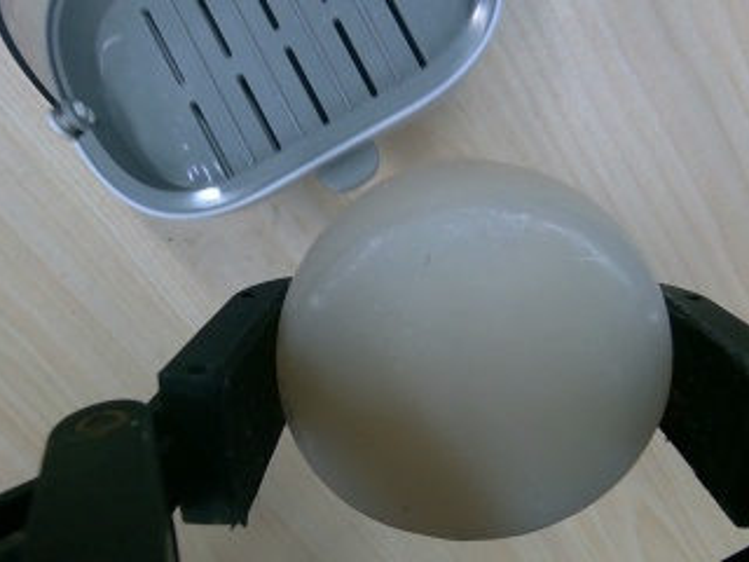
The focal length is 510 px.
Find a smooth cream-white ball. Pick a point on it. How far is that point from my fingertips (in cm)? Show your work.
Where the fingertips would meet: at (460, 310), depth ~ 11.2 cm
Smooth cream-white ball: at (473, 352), depth ~ 7.6 cm
Ahead = object depth - fingertip depth = 7.6 - 11.2 = -3.6 cm
Right of the fingertips ~ -0.1 cm
Down from the fingertips ~ 0.4 cm
Total distance = sqrt(ahead**2 + right**2 + down**2) = sqrt((-3.6)**2 + (-0.1)**2 + 0.4**2) = 3.6 cm
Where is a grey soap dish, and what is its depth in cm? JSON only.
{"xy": [218, 97], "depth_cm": 15.1}
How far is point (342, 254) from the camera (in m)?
0.075
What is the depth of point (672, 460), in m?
0.250
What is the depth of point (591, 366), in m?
0.077
